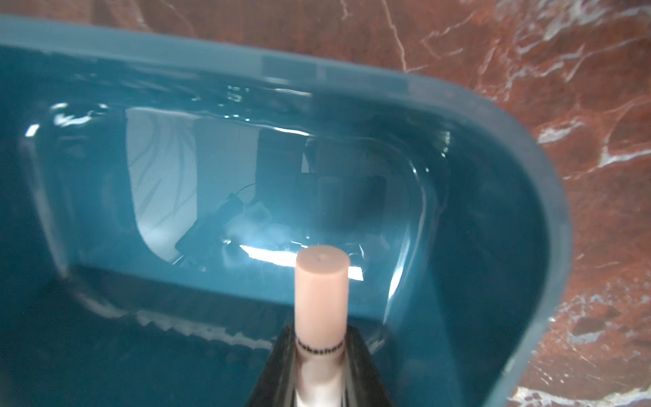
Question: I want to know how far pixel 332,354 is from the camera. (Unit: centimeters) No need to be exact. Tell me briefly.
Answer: The camera is separated from pixel 332,354 by 7 centimeters.

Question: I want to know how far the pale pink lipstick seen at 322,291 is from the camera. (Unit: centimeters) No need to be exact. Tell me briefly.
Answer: The camera is separated from the pale pink lipstick seen at 322,291 by 7 centimeters.

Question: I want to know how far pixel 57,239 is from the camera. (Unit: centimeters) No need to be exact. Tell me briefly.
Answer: The camera is separated from pixel 57,239 by 14 centimeters.

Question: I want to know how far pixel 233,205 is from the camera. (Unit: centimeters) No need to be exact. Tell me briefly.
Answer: The camera is separated from pixel 233,205 by 13 centimeters.

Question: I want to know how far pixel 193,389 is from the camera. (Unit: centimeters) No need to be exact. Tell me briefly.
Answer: The camera is separated from pixel 193,389 by 13 centimeters.

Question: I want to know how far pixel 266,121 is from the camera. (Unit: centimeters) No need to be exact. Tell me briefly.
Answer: The camera is separated from pixel 266,121 by 11 centimeters.

